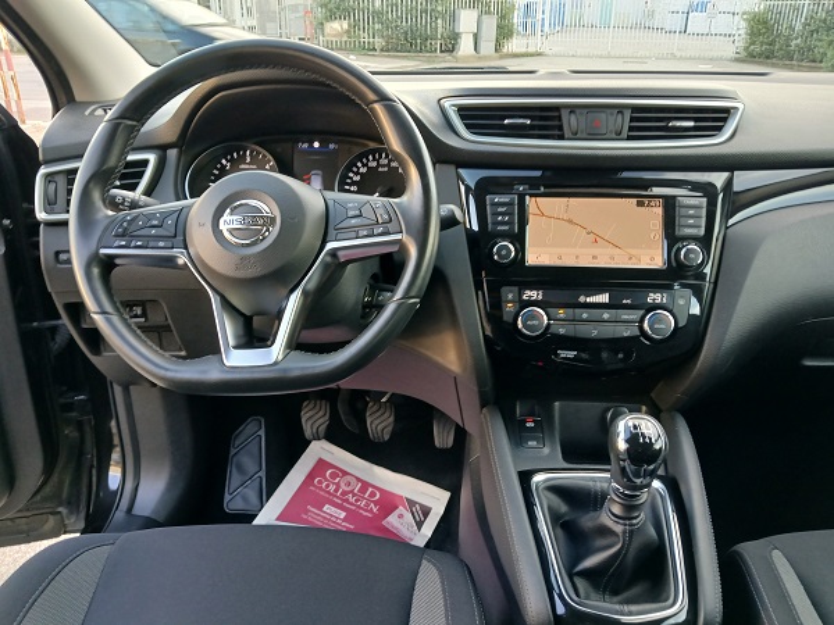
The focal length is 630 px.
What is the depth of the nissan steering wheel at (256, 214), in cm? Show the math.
Edge pixels: (69, 216), (440, 216)
True size ≈ 39.5 cm
Size in pixels = 440 − 69 = 371 px
Distance = focal length × true size ÷ size in pixels = 630 × 39.5 ÷ 371 = 67.1 cm
